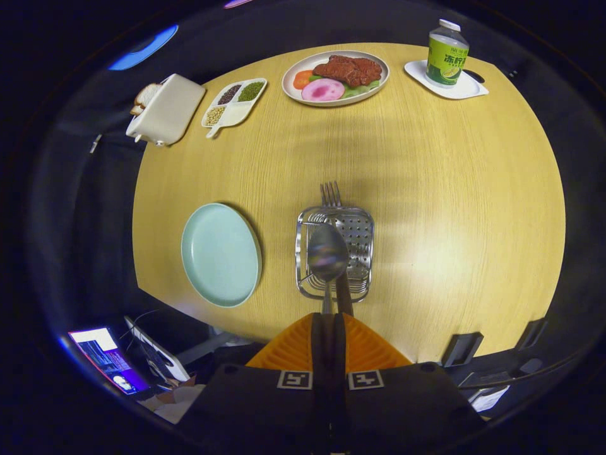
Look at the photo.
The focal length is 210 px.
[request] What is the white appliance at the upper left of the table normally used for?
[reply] Toasting bread
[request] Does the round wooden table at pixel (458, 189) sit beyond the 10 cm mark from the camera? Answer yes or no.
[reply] yes
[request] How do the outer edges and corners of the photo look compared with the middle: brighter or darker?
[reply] Much darker
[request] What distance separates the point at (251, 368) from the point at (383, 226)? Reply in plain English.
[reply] As the crow flies, the point at (251, 368) to the point at (383, 226) is 25.7 cm.
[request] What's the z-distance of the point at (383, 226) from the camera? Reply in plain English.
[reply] Looking through the camera, the point at (383, 226) is about 27.3 cm away.
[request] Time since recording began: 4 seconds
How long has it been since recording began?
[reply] It has been 4 seconds since recording began.
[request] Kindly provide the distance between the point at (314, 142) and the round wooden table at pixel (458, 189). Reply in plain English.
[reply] The point at (314, 142) and the round wooden table at pixel (458, 189) are 24.4 cm apart.
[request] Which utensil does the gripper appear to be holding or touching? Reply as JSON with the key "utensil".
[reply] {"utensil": "spoon"}
